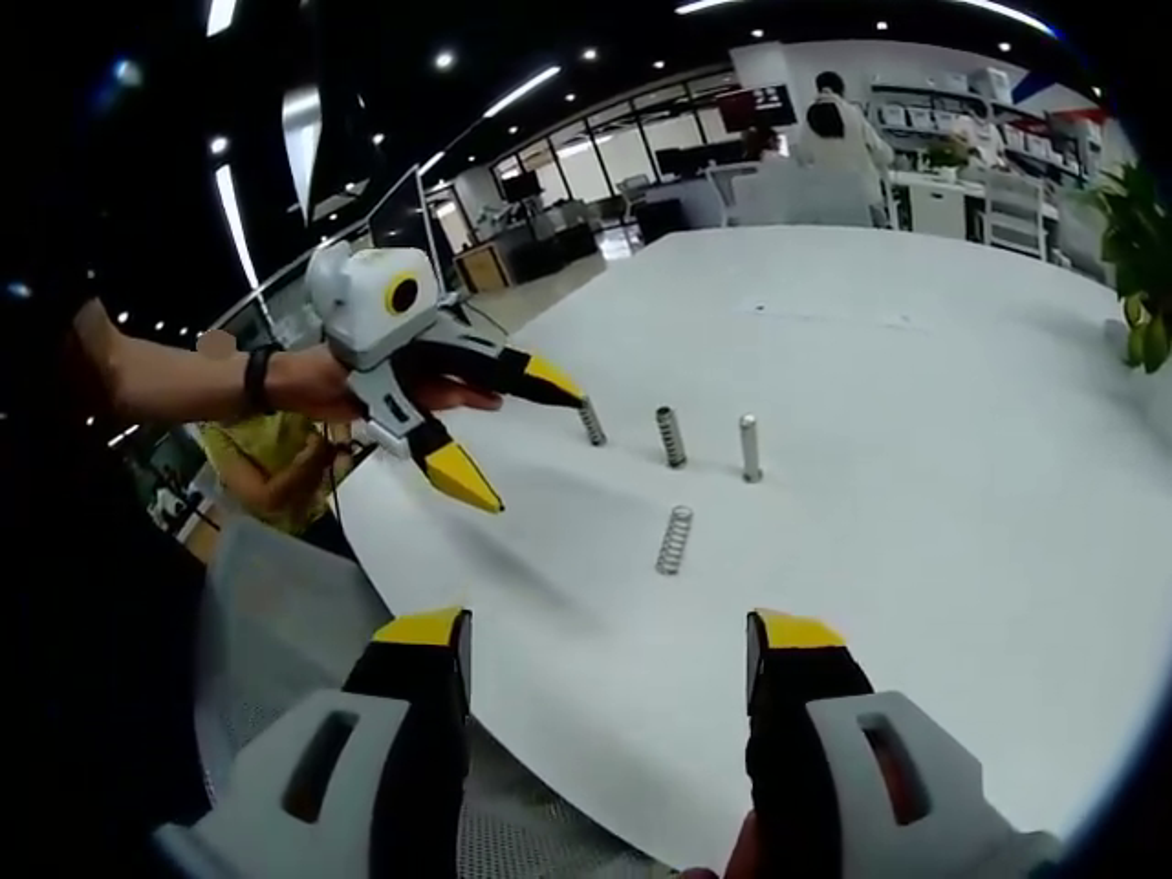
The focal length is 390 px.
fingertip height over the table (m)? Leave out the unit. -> 0.115
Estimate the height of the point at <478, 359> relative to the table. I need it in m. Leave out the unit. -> 0.154
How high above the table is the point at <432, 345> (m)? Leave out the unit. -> 0.177
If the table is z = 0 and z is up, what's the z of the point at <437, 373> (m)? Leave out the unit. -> 0.156
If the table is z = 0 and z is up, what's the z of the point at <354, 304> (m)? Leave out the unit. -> 0.233
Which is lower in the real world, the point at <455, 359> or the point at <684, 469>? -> point at <684, 469>
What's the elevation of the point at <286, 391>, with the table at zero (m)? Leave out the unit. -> 0.209
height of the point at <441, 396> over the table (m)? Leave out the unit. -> 0.141
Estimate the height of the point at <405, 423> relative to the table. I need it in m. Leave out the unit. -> 0.158
